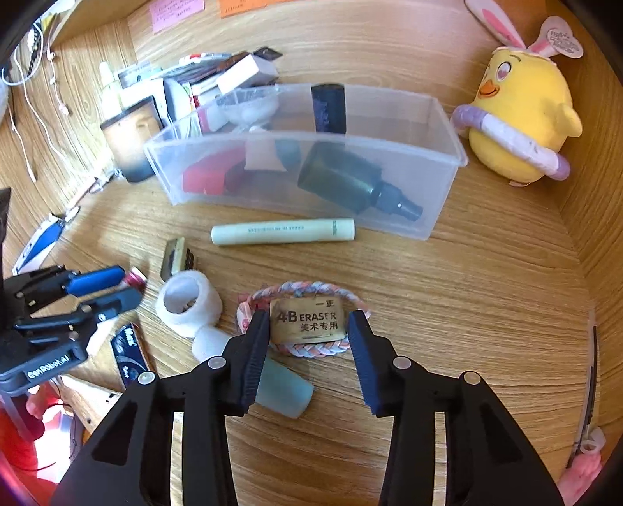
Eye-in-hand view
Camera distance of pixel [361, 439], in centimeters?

9.3 centimeters

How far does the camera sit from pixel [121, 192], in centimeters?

28.1 centimeters

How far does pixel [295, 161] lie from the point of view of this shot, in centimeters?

14.8 centimeters

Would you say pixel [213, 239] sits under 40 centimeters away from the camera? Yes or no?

yes

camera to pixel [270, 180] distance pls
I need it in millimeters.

169 millimeters

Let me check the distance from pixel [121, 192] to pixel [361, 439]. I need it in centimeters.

41.5 centimeters

